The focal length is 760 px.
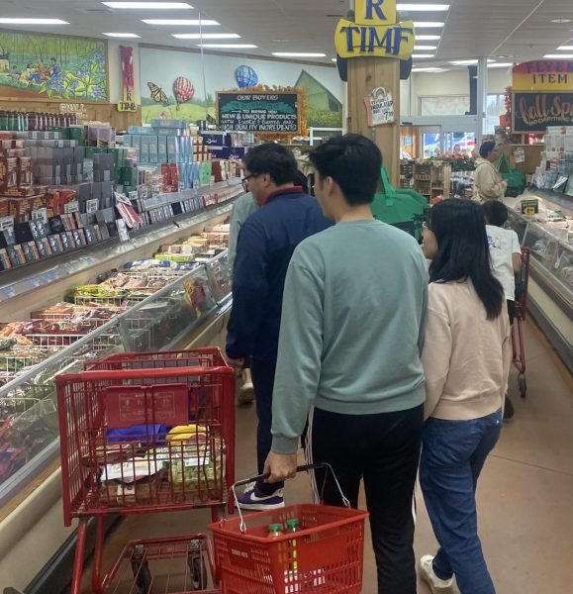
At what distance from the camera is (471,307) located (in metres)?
2.42

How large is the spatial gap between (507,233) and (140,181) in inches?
107

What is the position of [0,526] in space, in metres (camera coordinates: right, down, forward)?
(-0.94, 0.75, 2.48)

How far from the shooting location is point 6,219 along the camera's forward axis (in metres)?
3.58

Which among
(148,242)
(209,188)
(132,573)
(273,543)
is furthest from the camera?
(209,188)

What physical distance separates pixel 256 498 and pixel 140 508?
1.34m

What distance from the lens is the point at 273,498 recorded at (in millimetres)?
3717

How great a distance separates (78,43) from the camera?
15984 millimetres

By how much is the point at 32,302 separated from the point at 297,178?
1577 mm

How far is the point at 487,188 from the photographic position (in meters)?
9.05

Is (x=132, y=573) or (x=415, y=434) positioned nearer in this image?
(x=415, y=434)

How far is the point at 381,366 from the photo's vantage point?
2.11 m

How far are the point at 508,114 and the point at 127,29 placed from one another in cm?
759

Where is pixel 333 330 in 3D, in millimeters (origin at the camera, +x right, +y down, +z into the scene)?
(129, 92, 2094)

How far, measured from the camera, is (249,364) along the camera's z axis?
346cm

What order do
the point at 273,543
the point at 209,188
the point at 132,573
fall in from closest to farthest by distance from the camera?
the point at 273,543 < the point at 132,573 < the point at 209,188

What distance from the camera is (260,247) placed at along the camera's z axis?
119 inches

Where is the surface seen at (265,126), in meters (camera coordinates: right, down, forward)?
(-0.27, -2.25, 9.96)

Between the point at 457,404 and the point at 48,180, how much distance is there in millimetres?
2751

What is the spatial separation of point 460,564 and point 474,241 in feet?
3.58

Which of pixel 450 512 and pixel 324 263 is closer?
pixel 324 263

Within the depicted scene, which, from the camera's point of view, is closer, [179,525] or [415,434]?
[415,434]

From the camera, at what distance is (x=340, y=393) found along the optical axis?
2.10m
